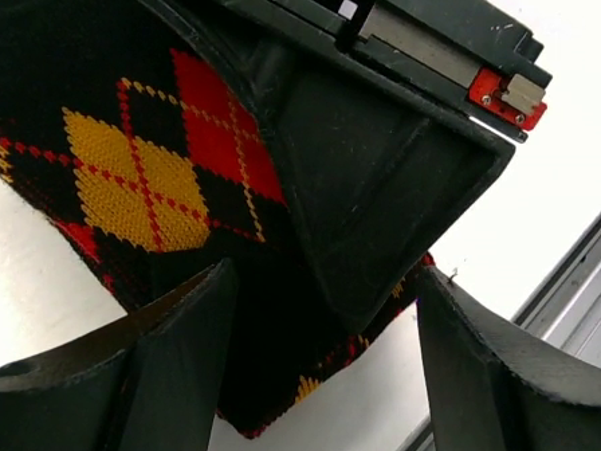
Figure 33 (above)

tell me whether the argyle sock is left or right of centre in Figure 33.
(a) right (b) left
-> (b)
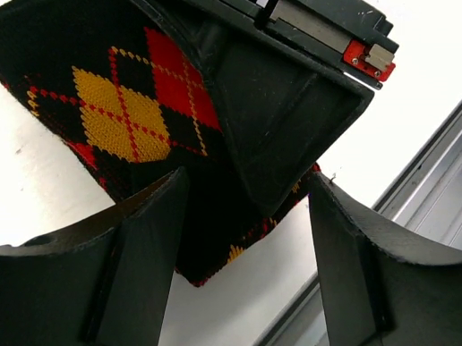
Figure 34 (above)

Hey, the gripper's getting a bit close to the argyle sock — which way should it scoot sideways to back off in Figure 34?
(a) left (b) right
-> (b)
